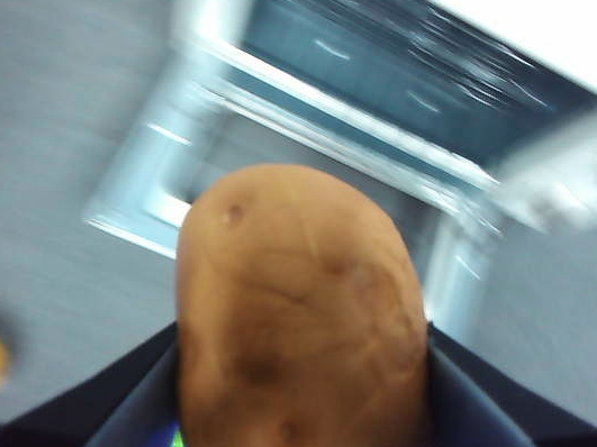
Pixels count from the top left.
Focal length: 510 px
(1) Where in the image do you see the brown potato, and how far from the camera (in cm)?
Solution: (301, 327), 9.2 cm
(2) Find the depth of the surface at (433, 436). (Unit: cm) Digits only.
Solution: 10.9
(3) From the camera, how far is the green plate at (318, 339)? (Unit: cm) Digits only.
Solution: Green plate not visible.
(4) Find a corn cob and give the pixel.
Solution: Corn cob not visible.
